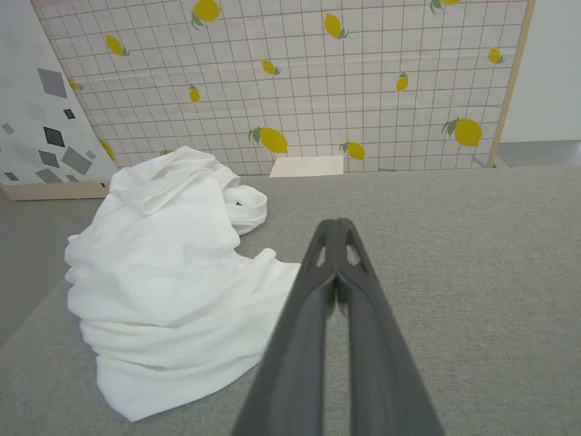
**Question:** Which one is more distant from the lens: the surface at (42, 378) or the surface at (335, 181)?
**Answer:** surface at (335, 181)

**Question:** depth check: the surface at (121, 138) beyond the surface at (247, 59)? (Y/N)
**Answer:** Y

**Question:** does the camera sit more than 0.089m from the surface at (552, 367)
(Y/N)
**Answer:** Y

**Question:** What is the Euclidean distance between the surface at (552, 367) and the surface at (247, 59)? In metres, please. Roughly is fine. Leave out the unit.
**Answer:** 0.88

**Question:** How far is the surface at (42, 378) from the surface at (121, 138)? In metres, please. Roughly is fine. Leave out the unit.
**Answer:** 0.94

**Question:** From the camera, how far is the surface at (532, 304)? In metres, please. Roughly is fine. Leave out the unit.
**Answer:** 0.22

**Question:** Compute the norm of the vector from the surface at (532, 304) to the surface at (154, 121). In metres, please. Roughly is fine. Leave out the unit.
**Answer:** 1.05

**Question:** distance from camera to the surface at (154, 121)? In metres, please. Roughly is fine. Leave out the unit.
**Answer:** 0.98

